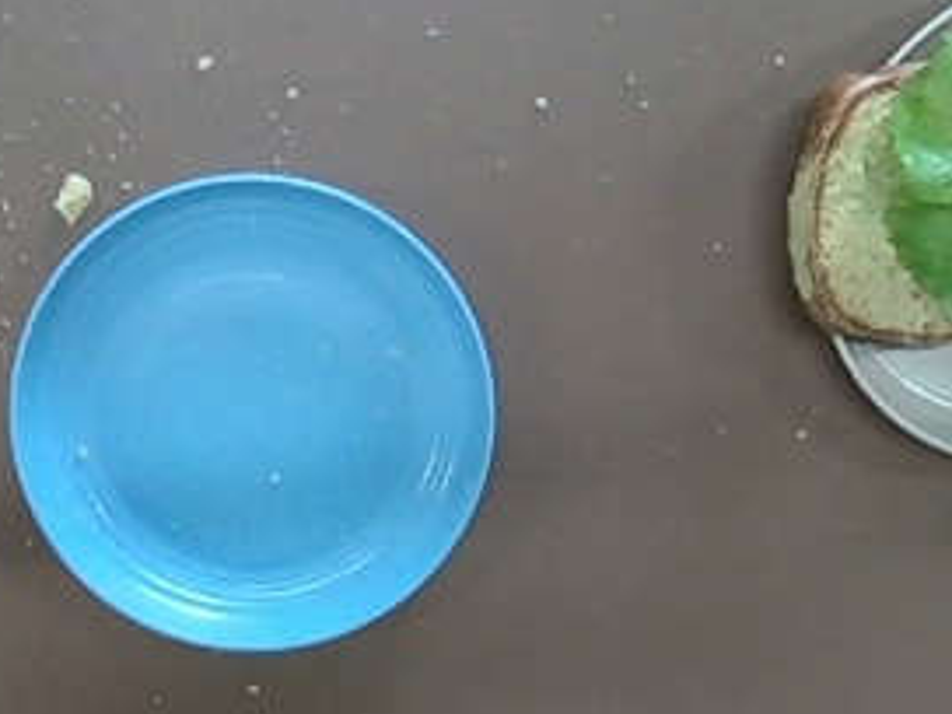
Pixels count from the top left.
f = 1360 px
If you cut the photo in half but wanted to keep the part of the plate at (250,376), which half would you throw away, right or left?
Right.
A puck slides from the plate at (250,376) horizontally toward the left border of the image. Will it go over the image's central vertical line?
No.
